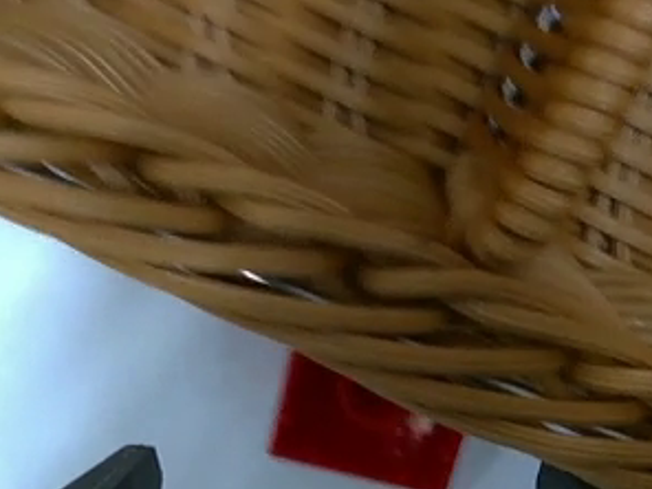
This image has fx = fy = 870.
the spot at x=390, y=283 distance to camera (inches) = 3.8
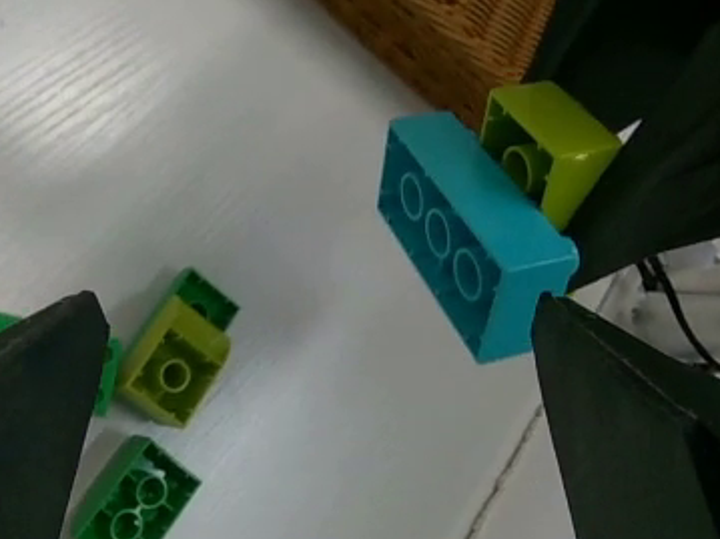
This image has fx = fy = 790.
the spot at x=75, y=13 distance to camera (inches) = 13.5
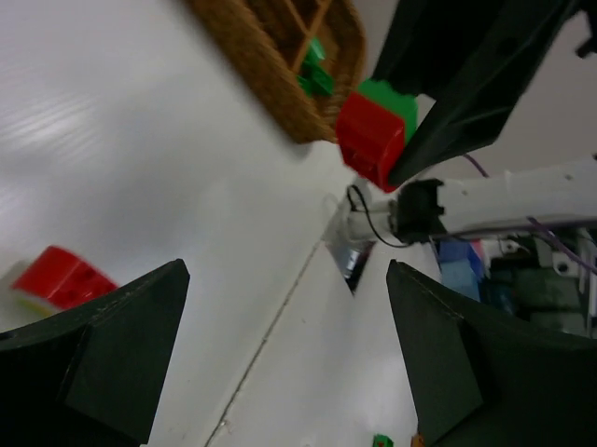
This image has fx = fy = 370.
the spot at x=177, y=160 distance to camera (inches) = 14.5
